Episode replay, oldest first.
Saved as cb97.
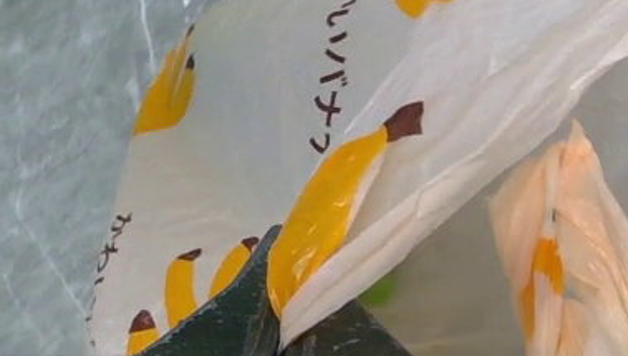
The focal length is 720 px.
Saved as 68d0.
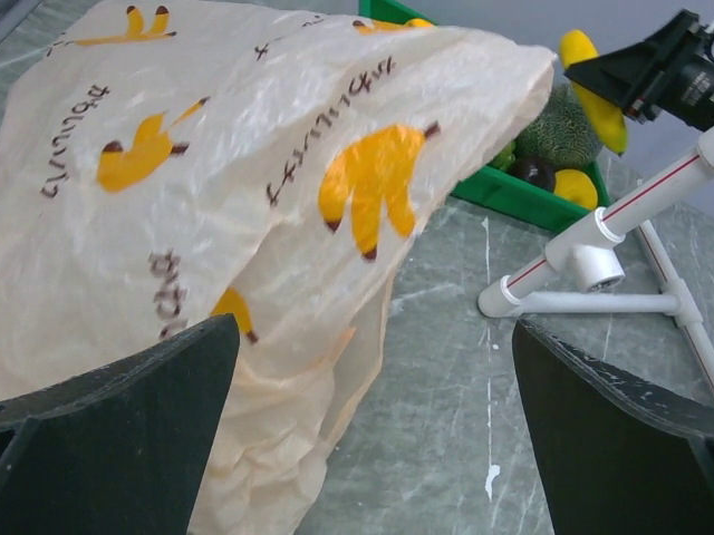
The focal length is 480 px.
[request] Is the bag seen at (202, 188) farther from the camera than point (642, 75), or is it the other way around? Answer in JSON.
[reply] {"result": "point (642, 75)"}
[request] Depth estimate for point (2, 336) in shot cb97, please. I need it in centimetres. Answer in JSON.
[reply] {"result_cm": 34.5}
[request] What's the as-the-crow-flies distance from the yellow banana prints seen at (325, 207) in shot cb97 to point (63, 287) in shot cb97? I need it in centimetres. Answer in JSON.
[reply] {"result_cm": 27.2}
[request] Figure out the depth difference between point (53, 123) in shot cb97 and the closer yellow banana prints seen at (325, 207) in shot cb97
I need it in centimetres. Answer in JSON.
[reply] {"result_cm": 25.6}
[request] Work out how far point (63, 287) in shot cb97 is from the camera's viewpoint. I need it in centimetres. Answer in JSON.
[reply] {"result_cm": 35.1}
